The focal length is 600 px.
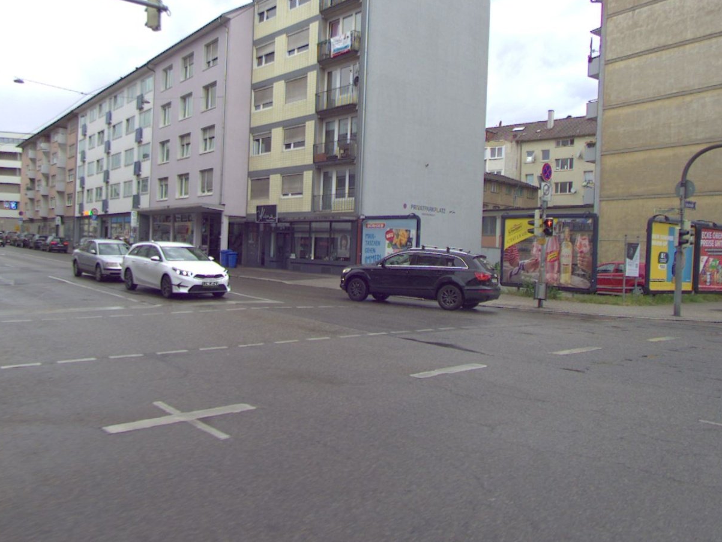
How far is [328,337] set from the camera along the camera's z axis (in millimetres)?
10705

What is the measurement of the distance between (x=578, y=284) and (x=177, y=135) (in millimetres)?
30282

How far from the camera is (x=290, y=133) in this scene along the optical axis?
116ft

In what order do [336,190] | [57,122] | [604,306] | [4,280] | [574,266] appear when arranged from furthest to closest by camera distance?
[57,122]
[336,190]
[574,266]
[604,306]
[4,280]

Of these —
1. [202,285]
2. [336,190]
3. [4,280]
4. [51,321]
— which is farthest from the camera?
[336,190]

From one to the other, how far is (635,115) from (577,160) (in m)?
38.3

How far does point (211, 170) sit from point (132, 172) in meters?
14.8

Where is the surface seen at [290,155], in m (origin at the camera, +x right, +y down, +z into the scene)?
(-4.27, -6.62, 35.01)

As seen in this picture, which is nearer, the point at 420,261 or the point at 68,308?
the point at 68,308

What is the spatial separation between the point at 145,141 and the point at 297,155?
19.6 meters

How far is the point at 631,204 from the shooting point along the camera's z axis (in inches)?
1518

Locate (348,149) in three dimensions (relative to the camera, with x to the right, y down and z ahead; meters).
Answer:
(-0.74, -6.31, 32.23)

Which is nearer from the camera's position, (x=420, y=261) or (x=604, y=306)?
(x=420, y=261)

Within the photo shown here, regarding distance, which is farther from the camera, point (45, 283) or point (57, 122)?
point (57, 122)

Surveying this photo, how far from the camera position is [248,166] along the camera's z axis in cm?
3789

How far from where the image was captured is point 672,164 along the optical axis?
3674 cm

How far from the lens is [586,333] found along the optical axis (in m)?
13.2

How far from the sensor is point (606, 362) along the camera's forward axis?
9489mm

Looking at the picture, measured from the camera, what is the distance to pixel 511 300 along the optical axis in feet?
75.3

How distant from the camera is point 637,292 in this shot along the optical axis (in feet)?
79.2

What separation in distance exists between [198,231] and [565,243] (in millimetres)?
25085

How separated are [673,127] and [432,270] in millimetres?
25930

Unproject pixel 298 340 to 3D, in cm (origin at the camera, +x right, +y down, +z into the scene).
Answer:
(-111, 116, 1035)
